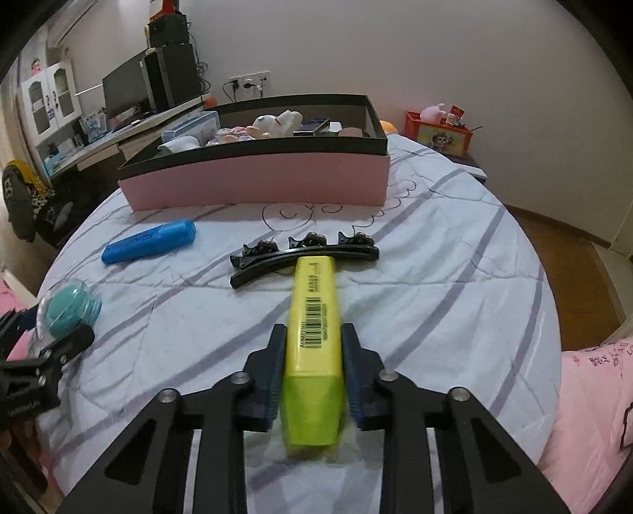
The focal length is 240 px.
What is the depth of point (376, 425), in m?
0.065
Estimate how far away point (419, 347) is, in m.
0.109
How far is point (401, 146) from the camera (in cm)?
27.5
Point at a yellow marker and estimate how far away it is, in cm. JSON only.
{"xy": [313, 375], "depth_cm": 9.1}
